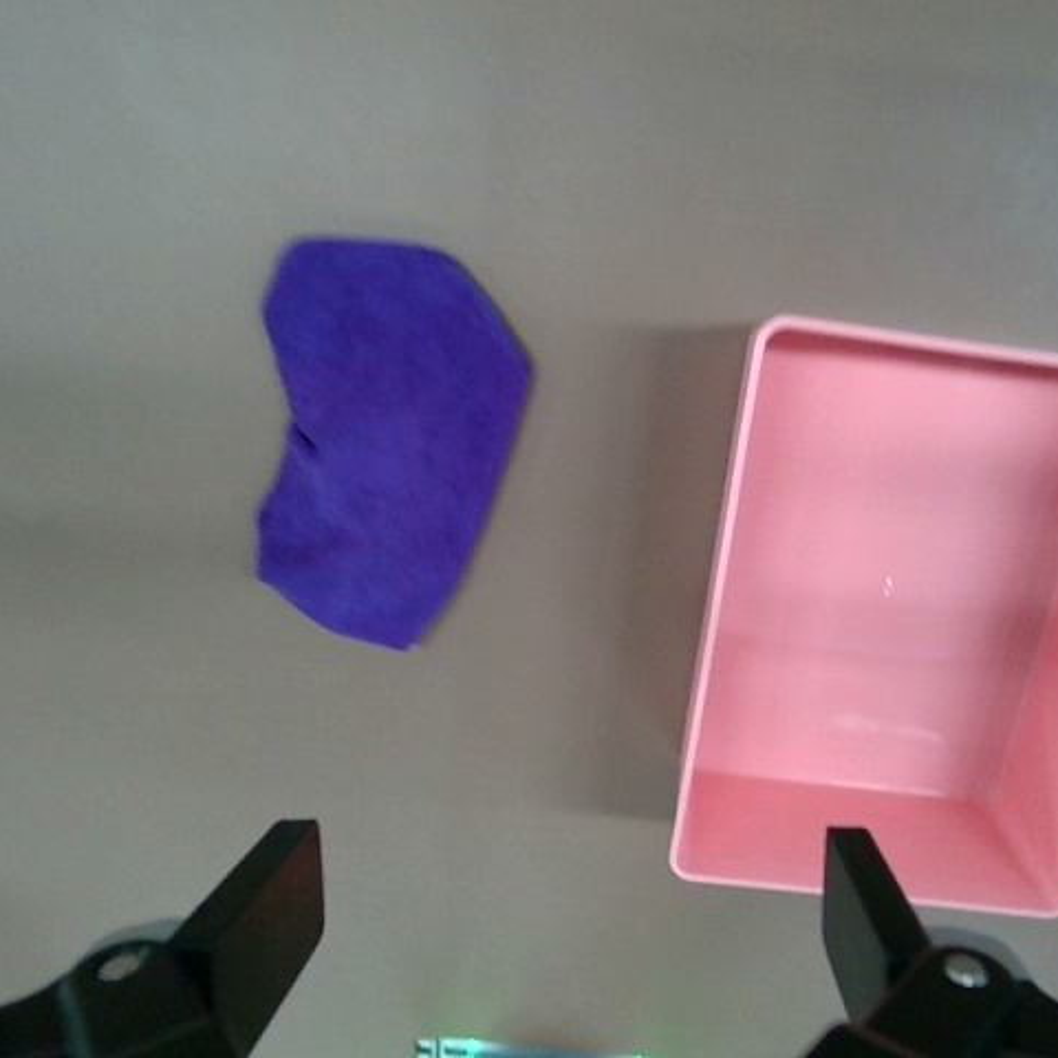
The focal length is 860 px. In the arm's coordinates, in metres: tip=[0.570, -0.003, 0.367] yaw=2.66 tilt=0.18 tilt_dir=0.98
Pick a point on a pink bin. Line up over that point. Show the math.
Pink bin: at (964, 527)
Spot straight below the gripper: (625, 455)
Gap right in the image ≈ 0.210 m
Gap up in the image ≈ -0.047 m
Image right, in the arm's axes = (cos(yaw), sin(yaw)) = (cos(2.66), sin(2.66)) = (-0.886, 0.463)
Image up, in the arm's axes = (-sin(yaw), cos(yaw)) = (-0.463, -0.886)
Move = gap right × image right + gap up × image up = 0.210 × (-0.886, 0.463) + (-0.047) × (-0.463, -0.886) = (-0.164, 0.139) m
New position = tip + move = (0.570, -0.003) + (-0.164, 0.139) = (0.406, 0.136) m
Length of the move = √((-0.164)² + 0.139²) = 0.215 m
Lined up before the move (within 0.02 m)? 0.215 ≥ 0.02, so no
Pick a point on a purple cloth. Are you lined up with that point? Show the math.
Purple cloth: at (404, 373)
Spot straight below the gripper: (625, 455)
Gap right in the image ≈ -0.128 m
Gap up in the image ≈ 0.051 m
Image right, in the arm's axes = (cos(yaw), sin(yaw)) = (cos(2.66), sin(2.66)) = (-0.886, 0.463)
Image up, in the arm's axes = (-sin(yaw), cos(yaw)) = (-0.463, -0.886)
Move = gap right × image right + gap up × image up = -0.128 × (-0.886, 0.463) + 0.051 × (-0.463, -0.886) = (0.090, -0.104) m
New position = tip + move = (0.570, -0.003) + (0.090, -0.104) = (0.660, -0.107) m
Length of the move = √(0.090² + (-0.104)²) = 0.138 m
Lined up (within 0.02 m)? 0.138 ≥ 0.02, so no
